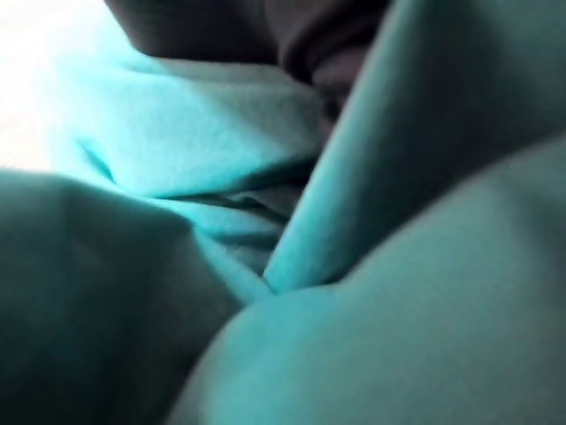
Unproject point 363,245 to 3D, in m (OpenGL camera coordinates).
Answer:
(0.015, -0.004, -0.058)

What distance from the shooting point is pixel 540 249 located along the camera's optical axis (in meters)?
0.070

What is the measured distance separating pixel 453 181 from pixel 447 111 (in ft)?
0.114

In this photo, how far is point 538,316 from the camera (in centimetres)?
6.1

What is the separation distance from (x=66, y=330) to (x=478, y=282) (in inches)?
4.59

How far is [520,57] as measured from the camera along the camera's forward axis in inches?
4.08

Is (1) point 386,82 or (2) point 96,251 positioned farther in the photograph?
(2) point 96,251

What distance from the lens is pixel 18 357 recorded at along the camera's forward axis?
0.231 feet

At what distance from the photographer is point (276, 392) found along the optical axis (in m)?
0.070

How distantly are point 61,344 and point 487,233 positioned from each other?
12.5 centimetres

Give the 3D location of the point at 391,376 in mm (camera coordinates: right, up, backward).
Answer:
(24, -35, -65)

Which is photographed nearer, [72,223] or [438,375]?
[438,375]

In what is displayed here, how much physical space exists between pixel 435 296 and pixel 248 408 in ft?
0.185

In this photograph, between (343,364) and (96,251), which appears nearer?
(343,364)

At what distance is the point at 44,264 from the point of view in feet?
0.279

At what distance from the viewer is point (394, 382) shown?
0.064 metres

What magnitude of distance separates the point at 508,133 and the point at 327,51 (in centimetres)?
9.1

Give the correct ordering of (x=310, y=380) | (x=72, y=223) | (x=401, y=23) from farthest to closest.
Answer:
1. (x=72, y=223)
2. (x=310, y=380)
3. (x=401, y=23)

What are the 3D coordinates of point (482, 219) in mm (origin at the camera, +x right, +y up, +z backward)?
(55, 2, -80)

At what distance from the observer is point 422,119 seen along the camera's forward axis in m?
0.066

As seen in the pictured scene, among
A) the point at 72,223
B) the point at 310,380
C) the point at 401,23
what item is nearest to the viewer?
the point at 401,23

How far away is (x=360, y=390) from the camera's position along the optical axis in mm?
65

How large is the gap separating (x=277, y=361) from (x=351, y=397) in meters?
0.021
